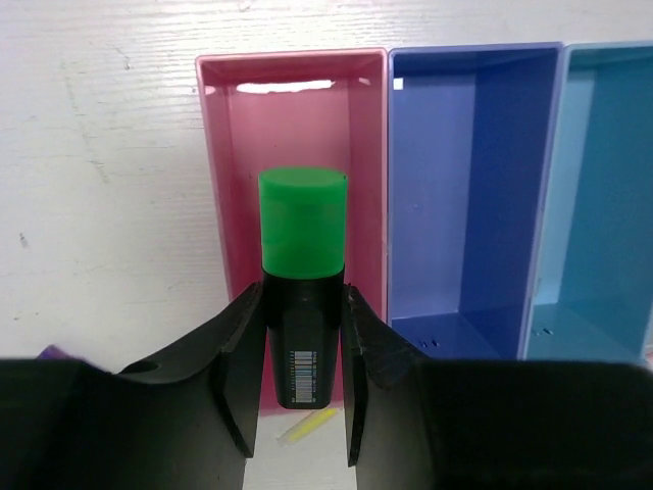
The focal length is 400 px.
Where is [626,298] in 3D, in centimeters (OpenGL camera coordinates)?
(17.7, -2.9, -22.8)

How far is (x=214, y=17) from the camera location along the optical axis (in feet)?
0.68

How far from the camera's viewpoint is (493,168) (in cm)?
21.9

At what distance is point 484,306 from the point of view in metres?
0.24

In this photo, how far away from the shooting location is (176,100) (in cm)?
21.7

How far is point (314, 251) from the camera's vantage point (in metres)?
0.12

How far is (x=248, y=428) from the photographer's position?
104 millimetres

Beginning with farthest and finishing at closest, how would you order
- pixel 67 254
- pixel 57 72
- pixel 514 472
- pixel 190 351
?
pixel 67 254 > pixel 57 72 > pixel 190 351 > pixel 514 472

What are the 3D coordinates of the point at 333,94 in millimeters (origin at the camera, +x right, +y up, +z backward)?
(8, 85, -221)

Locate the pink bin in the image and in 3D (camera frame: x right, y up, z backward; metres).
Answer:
(219, 152), at (-0.044, 0.042, -0.176)

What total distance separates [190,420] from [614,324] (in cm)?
26.6

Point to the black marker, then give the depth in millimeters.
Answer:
(302, 347), 138 millimeters

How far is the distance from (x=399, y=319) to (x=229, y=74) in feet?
0.60

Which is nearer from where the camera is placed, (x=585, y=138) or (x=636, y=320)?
(x=636, y=320)

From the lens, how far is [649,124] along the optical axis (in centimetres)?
20.7

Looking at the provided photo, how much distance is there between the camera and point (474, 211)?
0.802 feet

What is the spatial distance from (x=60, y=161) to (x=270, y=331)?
0.17 m

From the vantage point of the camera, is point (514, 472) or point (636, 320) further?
point (636, 320)

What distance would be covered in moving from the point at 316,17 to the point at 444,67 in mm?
73
